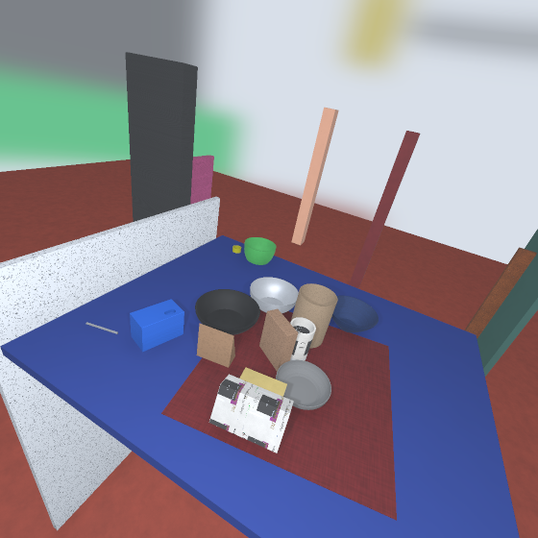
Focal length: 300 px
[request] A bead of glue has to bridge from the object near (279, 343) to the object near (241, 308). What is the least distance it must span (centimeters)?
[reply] 3 centimetres.
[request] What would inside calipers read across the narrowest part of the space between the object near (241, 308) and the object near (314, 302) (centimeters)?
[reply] 8 centimetres.
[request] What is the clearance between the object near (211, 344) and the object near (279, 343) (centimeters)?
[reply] 7 centimetres.
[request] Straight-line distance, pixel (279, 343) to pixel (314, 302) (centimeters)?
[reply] 20 centimetres.
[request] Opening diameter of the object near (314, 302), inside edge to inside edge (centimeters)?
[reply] 9 centimetres.
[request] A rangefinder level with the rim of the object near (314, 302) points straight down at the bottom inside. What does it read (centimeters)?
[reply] 13 centimetres.
